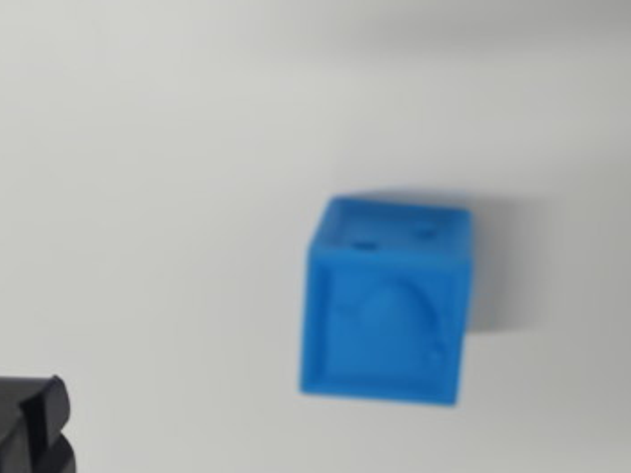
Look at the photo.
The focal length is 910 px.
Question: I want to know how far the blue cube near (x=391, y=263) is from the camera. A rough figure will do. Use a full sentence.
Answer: The camera is separated from the blue cube near (x=391, y=263) by 29 centimeters.

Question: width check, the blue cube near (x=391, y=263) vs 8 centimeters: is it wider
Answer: no

